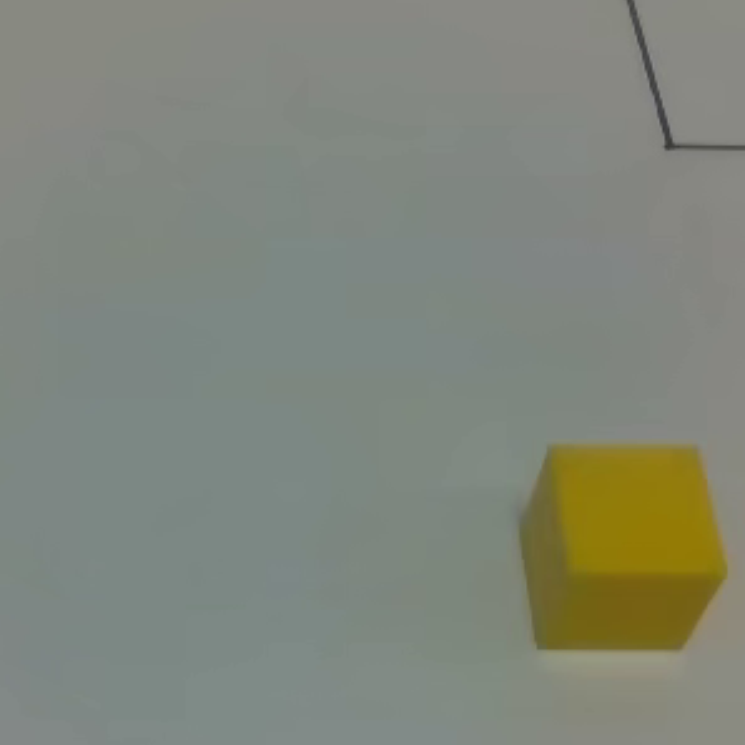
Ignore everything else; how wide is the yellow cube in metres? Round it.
0.05

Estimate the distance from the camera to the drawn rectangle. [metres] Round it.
0.51

